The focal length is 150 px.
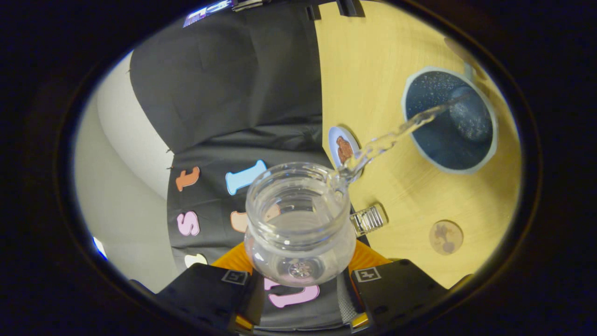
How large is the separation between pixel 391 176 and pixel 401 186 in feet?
0.137

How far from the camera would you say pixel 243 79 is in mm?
866

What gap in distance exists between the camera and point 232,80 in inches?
34.14

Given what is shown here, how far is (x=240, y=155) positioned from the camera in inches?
42.54

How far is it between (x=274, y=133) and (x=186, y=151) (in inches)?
41.33

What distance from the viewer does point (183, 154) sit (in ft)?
4.285

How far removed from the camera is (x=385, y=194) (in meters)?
0.363

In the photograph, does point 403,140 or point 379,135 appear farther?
point 379,135

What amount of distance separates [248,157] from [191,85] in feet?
3.091

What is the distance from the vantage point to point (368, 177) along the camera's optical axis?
0.432 m

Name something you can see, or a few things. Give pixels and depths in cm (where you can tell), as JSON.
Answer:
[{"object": "round brownish coaster", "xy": [446, 236]}, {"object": "clear glass bottle", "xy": [301, 223]}, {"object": "light wooden table", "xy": [373, 70], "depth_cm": 22.1}, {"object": "clear ribbed cap", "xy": [368, 219]}, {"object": "dark blue speckled cup", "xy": [447, 119]}]

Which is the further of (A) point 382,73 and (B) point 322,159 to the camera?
(B) point 322,159

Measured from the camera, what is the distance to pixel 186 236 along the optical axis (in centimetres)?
81.7

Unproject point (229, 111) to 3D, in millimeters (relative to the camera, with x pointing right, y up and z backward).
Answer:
(-597, 584, -1064)

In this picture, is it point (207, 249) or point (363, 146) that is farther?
point (207, 249)

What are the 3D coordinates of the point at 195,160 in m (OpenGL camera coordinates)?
(-1.034, 0.150, -1.223)

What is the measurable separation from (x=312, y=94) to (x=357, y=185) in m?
0.855

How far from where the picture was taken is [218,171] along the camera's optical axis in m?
1.064
